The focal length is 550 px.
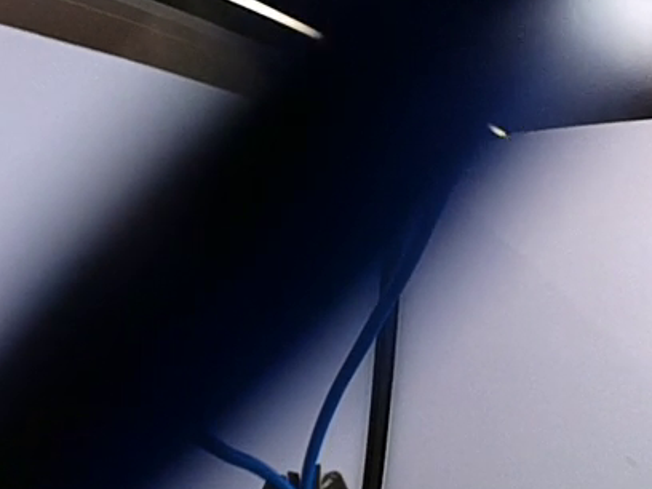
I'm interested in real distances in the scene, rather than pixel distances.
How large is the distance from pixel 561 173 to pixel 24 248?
32.39 inches

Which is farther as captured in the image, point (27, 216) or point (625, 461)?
point (625, 461)

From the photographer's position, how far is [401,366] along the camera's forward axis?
1076mm

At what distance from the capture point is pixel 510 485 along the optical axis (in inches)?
34.88

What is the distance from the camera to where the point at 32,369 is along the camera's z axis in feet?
1.90

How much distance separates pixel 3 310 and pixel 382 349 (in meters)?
0.72

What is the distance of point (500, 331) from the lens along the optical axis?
93.8 centimetres

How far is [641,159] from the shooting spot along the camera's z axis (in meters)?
0.78

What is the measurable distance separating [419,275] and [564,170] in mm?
349

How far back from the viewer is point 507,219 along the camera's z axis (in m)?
0.94

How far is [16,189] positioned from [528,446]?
879 millimetres

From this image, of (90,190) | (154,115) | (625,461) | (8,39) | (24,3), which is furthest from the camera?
(24,3)

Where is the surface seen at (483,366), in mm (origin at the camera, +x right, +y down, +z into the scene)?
(285, 223, 953)

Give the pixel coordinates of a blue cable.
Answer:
(347, 371)

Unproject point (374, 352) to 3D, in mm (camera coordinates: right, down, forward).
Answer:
(97, 214, 1077)

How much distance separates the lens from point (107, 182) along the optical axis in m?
0.65

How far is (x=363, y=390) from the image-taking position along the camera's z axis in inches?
41.39

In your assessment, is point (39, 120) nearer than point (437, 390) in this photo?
Yes
